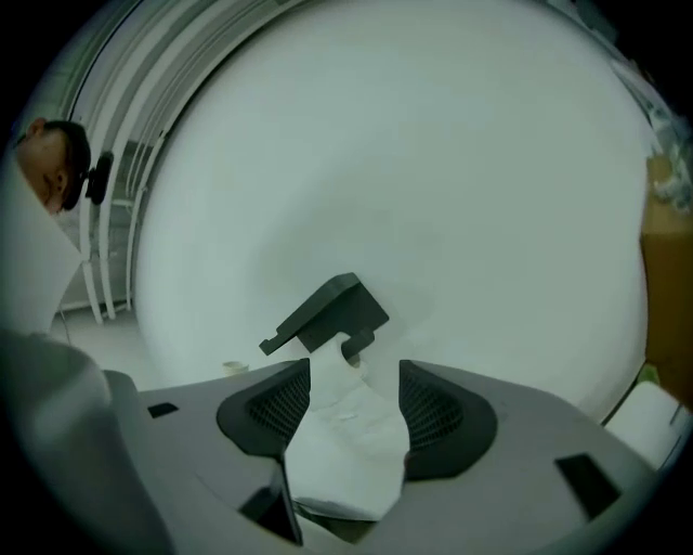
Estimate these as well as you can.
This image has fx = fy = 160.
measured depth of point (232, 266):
36.0 cm.
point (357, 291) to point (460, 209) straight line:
21.4 cm.
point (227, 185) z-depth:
35.7 cm.
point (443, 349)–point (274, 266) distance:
35.5 cm.
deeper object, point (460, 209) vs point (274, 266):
Point (274, 266).
